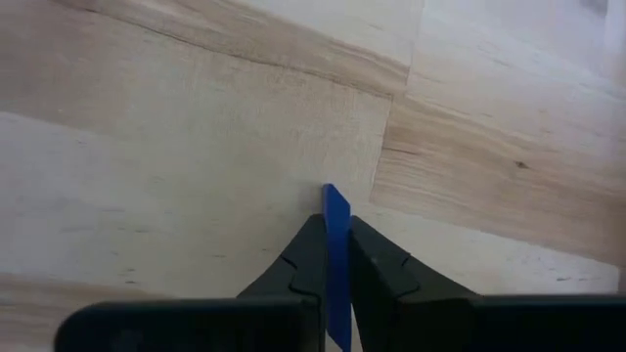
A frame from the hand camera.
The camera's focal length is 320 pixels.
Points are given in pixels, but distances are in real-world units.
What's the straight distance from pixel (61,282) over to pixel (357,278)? 8.8 centimeters.
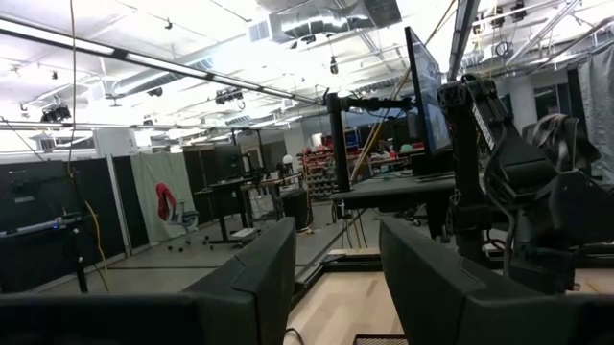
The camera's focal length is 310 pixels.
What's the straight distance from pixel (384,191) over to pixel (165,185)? 424.3 centimeters.
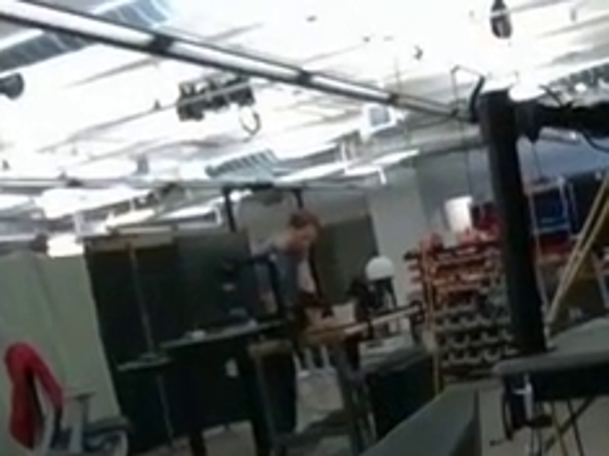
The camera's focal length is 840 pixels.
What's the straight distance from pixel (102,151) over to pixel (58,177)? 30.7 centimeters.
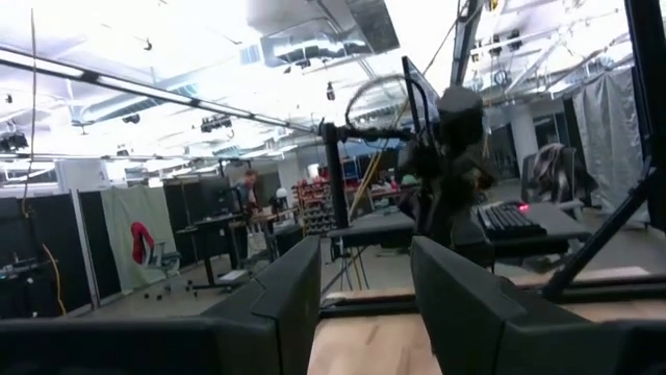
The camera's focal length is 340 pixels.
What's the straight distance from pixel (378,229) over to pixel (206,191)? 404.7 centimeters.
